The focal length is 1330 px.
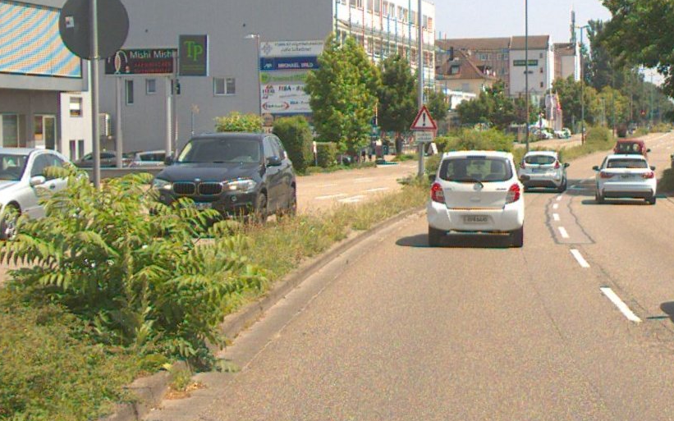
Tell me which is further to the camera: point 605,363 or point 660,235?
point 660,235

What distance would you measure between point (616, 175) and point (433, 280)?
2299 cm

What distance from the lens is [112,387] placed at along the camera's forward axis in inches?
304

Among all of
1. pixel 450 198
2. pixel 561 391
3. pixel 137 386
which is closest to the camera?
pixel 137 386

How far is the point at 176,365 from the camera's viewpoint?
29.0ft

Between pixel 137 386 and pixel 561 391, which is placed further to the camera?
pixel 561 391

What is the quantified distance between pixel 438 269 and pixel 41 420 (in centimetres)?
1101

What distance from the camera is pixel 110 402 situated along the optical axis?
7.34 metres

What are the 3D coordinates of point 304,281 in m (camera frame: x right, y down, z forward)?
(-0.37, 0.79, 15.67)

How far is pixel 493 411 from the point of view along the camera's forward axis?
7.87 metres

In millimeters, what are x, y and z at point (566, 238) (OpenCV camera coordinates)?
(4058, 474, 23295)

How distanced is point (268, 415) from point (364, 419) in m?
0.58

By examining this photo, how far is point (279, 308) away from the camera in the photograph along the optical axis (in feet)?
42.6

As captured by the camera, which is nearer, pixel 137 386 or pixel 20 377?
pixel 20 377

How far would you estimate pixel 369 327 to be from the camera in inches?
461

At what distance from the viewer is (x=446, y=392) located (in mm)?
8517

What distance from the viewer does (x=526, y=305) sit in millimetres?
13277

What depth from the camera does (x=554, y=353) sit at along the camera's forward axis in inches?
397

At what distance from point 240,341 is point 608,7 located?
47.2m

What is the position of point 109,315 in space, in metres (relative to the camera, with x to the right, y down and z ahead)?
(-1.51, 0.67, 9.06)

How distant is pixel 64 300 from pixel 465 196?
12.4 metres

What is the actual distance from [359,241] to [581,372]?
13062 millimetres

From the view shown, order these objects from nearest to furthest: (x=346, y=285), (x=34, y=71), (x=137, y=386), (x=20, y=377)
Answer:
1. (x=20, y=377)
2. (x=137, y=386)
3. (x=346, y=285)
4. (x=34, y=71)
